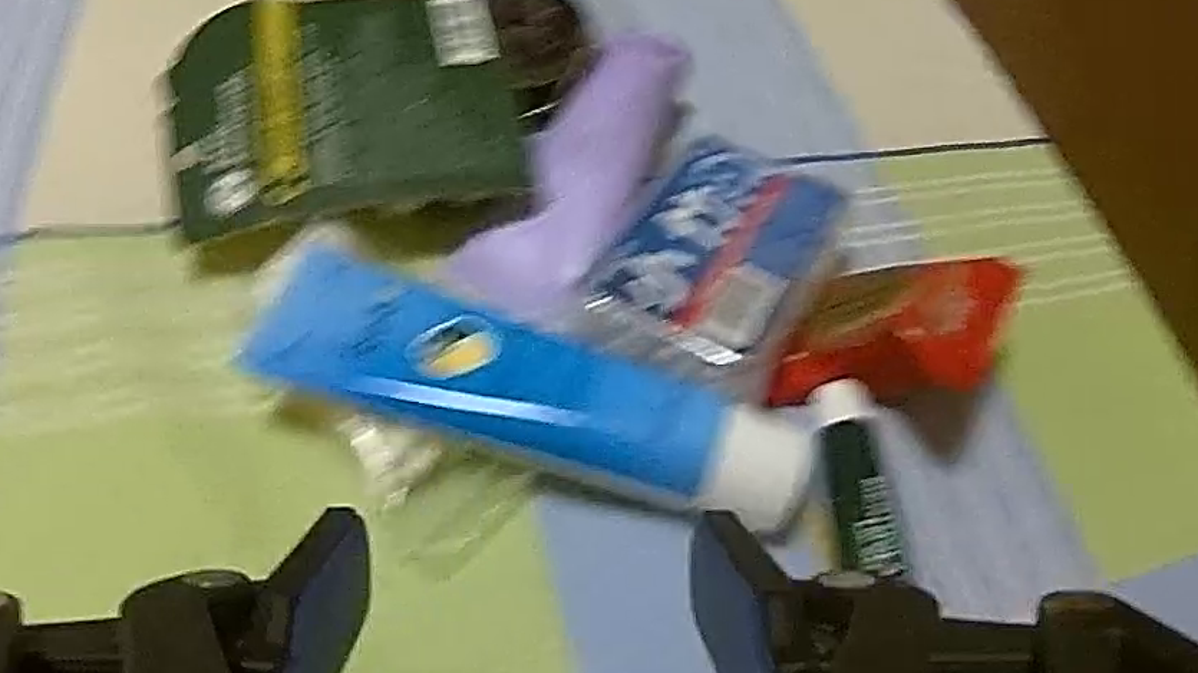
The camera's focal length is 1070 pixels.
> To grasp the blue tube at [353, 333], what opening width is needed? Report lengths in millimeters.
32 millimeters
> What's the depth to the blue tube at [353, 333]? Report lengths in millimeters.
272 millimeters
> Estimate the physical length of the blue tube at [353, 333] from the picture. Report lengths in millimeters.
144 millimeters
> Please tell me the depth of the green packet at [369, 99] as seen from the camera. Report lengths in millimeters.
328 millimeters
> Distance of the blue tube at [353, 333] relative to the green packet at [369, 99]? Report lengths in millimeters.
90 millimeters
